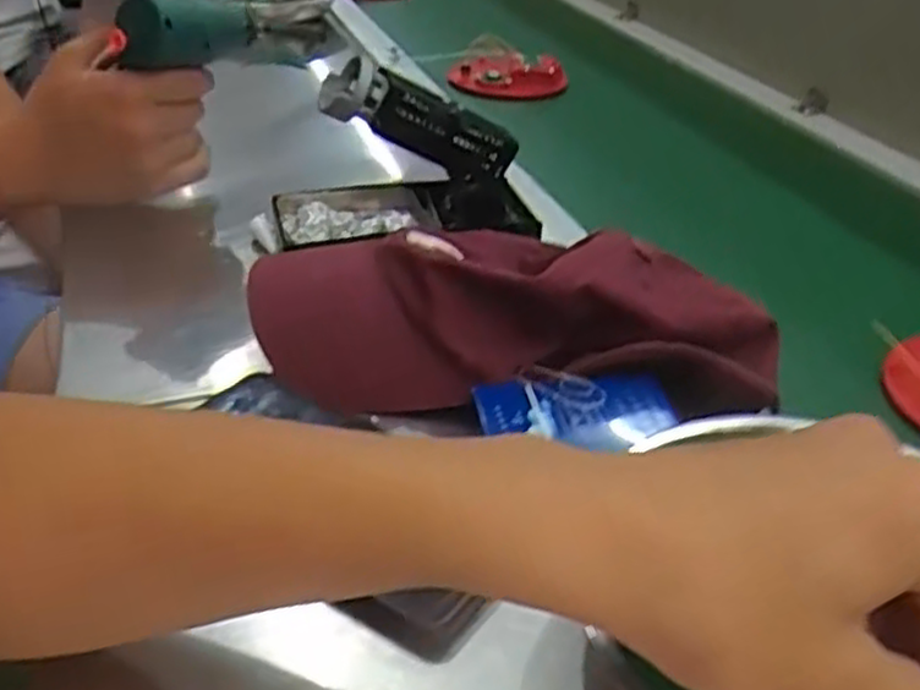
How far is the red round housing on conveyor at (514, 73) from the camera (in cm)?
91.9
